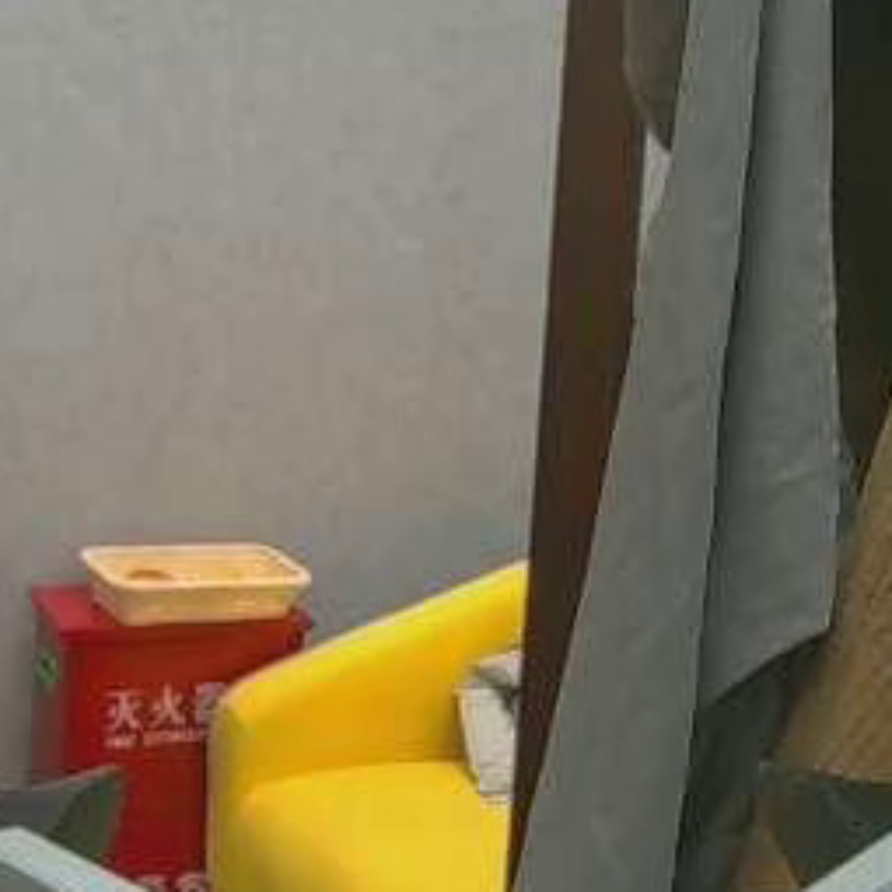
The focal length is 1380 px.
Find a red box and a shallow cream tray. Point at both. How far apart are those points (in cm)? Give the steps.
Red box: pixel (124, 725), depth ~ 149.4 cm
Shallow cream tray: pixel (197, 582), depth ~ 148.7 cm
Gap across the image ~ 17.6 cm
Depth gap = 149.4 - 148.7 = 0.7 cm
Straight-line distance = sqrt(gap across the image**2 + depth gap**2) = sqrt(17.6**2 + 0.7**2) = 17.6 cm
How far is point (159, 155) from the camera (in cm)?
146.1
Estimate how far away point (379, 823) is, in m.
1.397
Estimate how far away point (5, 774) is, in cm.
155.2
